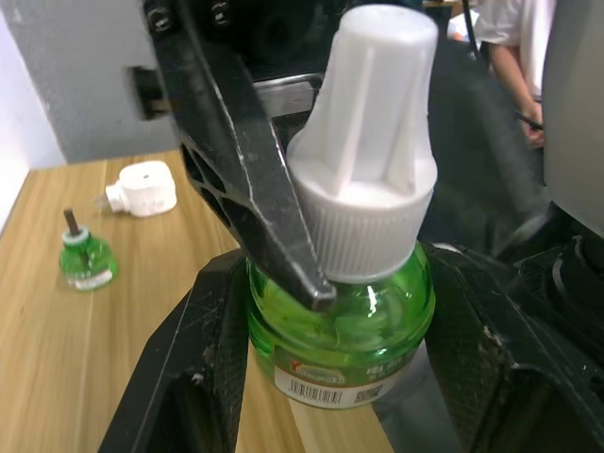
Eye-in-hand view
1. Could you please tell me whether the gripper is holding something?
Yes, the gripper is holding a green bottle with a white cap.
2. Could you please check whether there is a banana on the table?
No, there isn't.
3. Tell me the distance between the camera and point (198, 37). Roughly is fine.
81 millimetres.
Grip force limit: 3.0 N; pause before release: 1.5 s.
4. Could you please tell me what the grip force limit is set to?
3.0 N
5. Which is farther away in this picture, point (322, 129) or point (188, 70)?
Point (188, 70).
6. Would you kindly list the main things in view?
Two green bottles, a white plug-in device, a wooden table, black gripper parts and part of a person.
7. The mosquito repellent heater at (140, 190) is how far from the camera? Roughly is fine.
374 millimetres.
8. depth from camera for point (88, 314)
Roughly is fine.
304 millimetres.
